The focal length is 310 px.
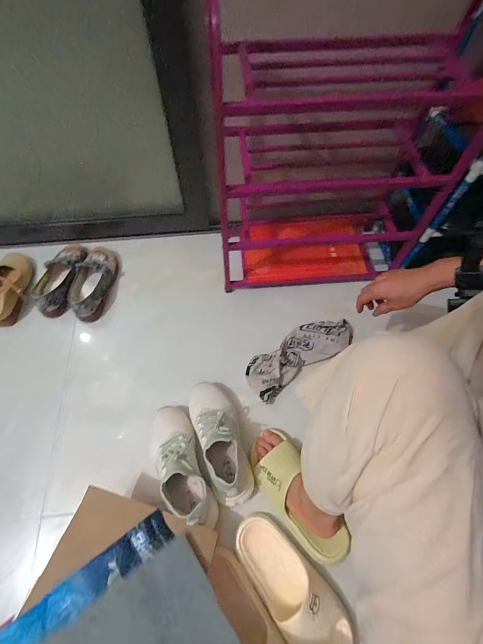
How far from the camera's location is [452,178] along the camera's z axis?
2.058 feet

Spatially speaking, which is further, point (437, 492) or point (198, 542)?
point (198, 542)

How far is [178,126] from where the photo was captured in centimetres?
72.5

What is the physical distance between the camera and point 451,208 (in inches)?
27.68

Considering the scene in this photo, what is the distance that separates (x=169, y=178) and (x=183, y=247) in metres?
0.217

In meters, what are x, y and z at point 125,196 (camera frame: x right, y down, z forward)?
(-0.350, -0.379, 0.935)

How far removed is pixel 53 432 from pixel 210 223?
0.734 m

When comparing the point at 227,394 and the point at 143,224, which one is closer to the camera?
the point at 227,394

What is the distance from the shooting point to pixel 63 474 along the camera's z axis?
71.9 centimetres

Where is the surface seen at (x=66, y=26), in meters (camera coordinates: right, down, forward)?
(-0.336, -0.567, 0.590)

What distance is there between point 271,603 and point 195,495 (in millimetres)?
224

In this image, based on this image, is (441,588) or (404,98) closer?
(441,588)

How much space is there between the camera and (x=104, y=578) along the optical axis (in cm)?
50.2

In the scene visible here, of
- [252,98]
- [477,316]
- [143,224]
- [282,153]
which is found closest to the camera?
[477,316]

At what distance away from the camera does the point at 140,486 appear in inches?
25.91

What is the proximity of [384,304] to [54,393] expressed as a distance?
83.0cm

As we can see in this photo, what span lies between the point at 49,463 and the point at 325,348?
28.09 inches

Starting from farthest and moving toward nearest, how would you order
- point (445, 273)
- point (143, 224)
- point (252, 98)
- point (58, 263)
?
point (143, 224)
point (58, 263)
point (252, 98)
point (445, 273)

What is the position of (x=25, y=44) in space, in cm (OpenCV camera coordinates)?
(-44.5, -57.2, 63.5)

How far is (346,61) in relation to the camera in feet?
1.784

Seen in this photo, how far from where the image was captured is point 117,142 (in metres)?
0.799

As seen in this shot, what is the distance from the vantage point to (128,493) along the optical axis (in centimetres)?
73.9

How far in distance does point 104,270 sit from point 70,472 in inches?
20.64
